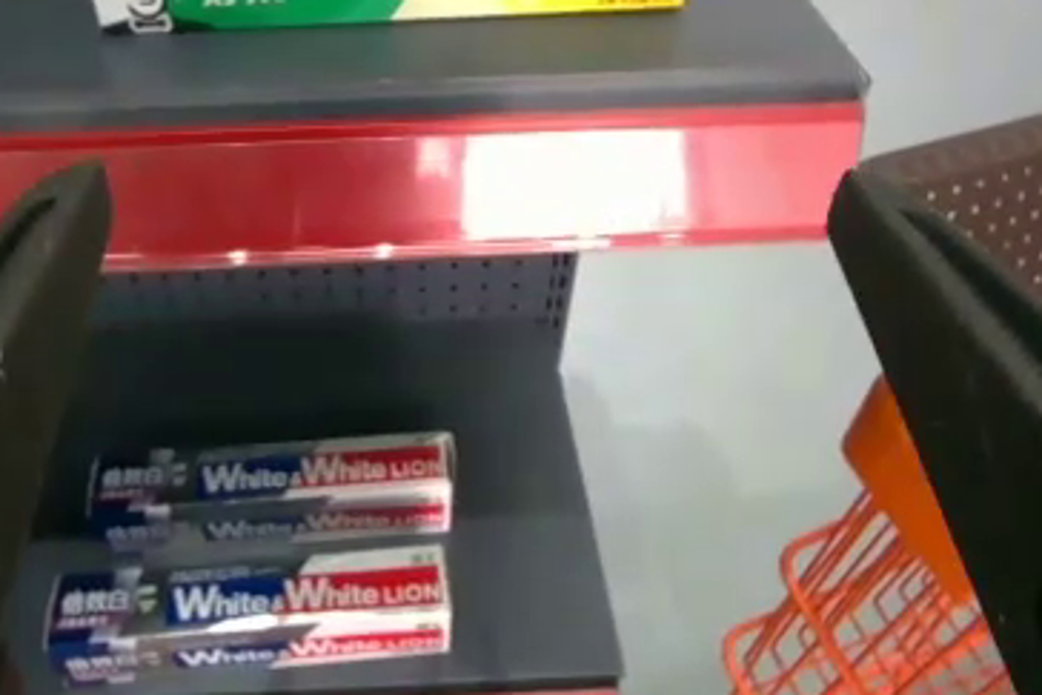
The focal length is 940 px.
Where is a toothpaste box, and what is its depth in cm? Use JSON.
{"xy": [342, 607], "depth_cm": 55.1}
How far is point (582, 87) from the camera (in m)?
0.269
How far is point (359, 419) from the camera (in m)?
0.686
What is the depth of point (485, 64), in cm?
27.7
